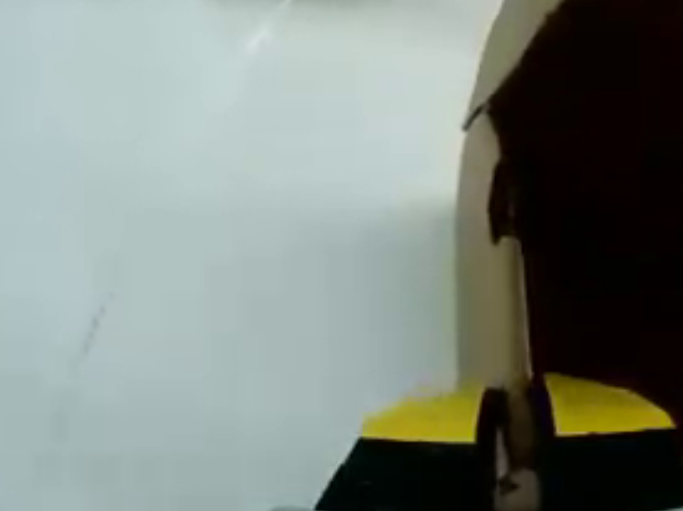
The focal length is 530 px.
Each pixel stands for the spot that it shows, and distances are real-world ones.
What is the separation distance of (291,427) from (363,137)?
0.16 m

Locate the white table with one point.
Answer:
(11,224)

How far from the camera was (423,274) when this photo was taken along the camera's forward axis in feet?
0.77

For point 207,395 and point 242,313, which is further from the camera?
point 242,313

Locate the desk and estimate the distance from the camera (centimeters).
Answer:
(63,199), 26.1 centimeters

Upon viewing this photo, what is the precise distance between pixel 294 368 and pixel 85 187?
15.5cm

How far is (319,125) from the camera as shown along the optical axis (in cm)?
29.0

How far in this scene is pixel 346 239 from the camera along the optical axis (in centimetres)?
24.5

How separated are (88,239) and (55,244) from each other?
20mm

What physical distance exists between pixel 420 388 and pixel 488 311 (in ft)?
0.26

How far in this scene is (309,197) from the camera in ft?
0.85

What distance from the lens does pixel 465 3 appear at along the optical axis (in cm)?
37.5

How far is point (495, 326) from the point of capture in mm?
122

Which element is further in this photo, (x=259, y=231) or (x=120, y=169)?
(x=120, y=169)

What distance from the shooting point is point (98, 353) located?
8.37 inches

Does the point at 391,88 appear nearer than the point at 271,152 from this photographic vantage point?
No

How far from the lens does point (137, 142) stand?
0.28 metres

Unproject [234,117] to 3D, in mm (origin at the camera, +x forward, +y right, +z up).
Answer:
(296, -64, 76)

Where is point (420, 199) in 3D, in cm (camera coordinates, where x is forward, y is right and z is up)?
(25.8, 3.9, 2.8)
